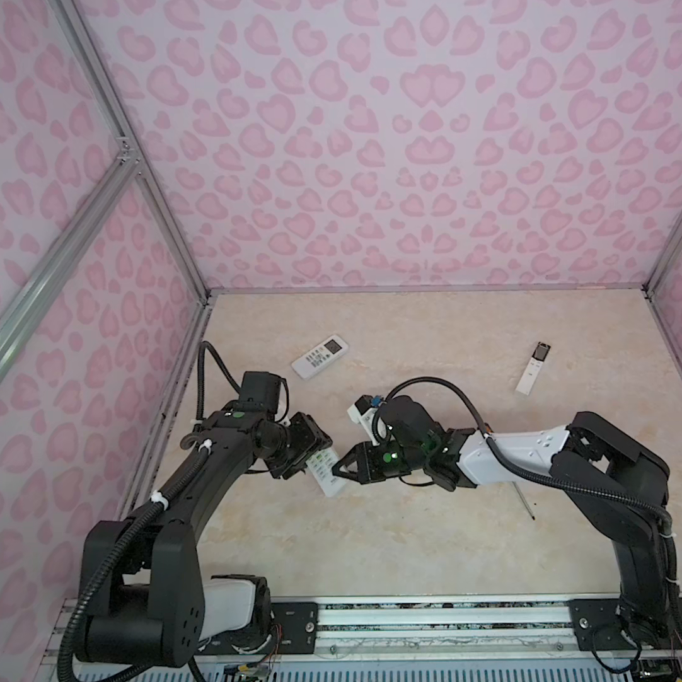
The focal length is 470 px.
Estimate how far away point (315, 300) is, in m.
1.217
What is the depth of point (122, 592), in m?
0.438
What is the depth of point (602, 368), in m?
1.083
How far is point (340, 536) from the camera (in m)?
0.842
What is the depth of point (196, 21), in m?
0.803
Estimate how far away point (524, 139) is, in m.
0.967
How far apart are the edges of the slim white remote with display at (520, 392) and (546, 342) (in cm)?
14.5
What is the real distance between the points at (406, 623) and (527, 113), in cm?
94.9
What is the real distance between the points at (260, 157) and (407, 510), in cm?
76.5
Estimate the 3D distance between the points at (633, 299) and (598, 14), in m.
0.671
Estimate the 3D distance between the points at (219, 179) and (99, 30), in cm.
30.7
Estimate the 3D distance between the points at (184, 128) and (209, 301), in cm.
44.5
